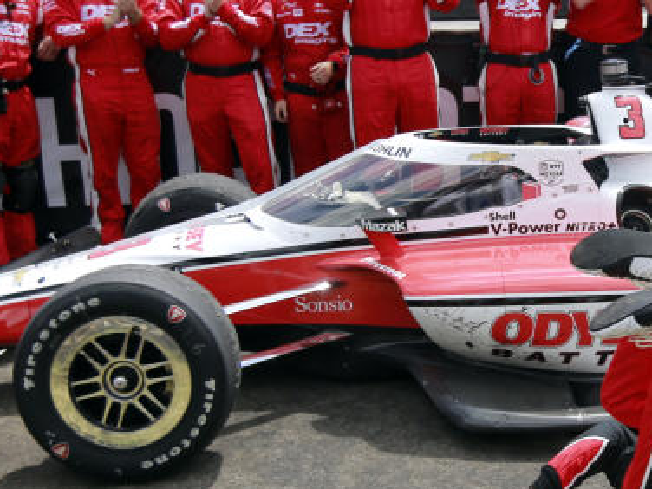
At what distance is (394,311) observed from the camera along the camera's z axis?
4697 millimetres

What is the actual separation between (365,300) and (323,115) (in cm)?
283

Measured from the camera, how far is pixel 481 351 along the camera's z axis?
14.3 feet

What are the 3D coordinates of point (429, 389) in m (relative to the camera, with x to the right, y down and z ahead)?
(0.42, 0.59, 4.42)

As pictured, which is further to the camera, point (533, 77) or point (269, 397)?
point (533, 77)

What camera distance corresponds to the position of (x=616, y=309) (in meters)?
2.40

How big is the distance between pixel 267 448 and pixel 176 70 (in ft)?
12.4

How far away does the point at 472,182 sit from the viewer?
15.2 feet

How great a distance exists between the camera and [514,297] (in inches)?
166

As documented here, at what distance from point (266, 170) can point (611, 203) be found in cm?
310

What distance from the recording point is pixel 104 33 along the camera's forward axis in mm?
6936

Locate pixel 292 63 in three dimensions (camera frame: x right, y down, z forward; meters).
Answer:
(-0.21, -1.19, 7.23)

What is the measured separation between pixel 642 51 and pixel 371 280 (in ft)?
10.4

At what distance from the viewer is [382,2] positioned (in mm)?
6561

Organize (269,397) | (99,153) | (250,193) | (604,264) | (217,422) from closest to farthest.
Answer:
(604,264) < (217,422) < (269,397) < (250,193) < (99,153)

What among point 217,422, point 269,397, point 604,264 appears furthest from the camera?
point 269,397

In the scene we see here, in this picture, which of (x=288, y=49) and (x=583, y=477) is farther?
(x=288, y=49)

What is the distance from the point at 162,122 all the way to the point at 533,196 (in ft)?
12.3

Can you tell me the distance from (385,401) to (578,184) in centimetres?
128

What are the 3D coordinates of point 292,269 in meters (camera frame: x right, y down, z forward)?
(-0.13, 0.10, 4.70)

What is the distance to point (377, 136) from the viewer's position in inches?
266

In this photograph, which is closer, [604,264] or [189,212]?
[604,264]

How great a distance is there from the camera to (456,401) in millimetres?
4296
